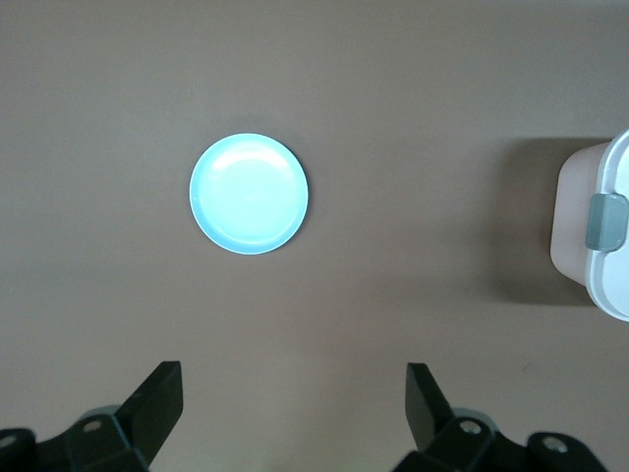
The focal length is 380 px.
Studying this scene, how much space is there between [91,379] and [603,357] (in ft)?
2.844

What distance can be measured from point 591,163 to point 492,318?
0.880ft

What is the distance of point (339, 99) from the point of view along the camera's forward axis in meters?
0.573

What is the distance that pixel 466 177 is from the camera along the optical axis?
58.0 cm

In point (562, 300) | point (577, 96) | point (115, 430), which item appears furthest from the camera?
point (562, 300)

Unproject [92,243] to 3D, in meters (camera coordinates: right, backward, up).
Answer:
(-0.374, -0.630, -0.005)

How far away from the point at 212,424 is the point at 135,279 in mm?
288

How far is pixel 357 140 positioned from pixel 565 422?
581 mm

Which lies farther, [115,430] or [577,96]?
[577,96]

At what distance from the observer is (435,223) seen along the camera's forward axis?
1.948 feet

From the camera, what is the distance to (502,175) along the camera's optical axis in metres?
0.577

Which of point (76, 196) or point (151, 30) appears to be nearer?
point (151, 30)

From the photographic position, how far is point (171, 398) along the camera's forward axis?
0.465 feet

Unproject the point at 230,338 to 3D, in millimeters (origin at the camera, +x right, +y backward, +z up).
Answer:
(-147, -642, -166)

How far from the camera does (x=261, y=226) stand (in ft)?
1.982

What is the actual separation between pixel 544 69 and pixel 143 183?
0.634 m

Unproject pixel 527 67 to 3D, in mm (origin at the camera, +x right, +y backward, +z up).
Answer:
(306, -551, 252)

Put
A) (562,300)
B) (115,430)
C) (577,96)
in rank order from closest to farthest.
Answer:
1. (115,430)
2. (577,96)
3. (562,300)

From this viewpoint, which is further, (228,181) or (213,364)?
(213,364)

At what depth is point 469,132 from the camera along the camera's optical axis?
1.871 ft

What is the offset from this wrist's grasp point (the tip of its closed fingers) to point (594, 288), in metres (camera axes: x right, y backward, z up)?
(0.339, -0.284, 0.005)

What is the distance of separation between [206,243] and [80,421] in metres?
0.528

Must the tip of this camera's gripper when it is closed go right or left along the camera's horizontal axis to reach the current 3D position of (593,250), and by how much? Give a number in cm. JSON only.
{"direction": "right", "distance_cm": 32.9}

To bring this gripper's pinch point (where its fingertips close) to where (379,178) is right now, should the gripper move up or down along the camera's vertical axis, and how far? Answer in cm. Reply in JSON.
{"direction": "up", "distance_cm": 15.7}

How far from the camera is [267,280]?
2.044ft

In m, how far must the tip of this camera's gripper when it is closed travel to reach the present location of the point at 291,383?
0.518

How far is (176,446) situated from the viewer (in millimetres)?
680
